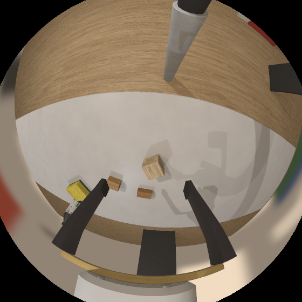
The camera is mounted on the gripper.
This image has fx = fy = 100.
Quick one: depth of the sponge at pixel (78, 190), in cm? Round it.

About 28 cm.

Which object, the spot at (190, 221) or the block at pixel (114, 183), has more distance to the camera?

The spot at (190, 221).

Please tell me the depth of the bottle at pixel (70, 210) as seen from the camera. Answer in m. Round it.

About 0.29 m.

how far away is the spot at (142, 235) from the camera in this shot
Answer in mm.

About 1834 mm.

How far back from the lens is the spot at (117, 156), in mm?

About 240 mm.

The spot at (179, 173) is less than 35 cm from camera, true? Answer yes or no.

Yes.

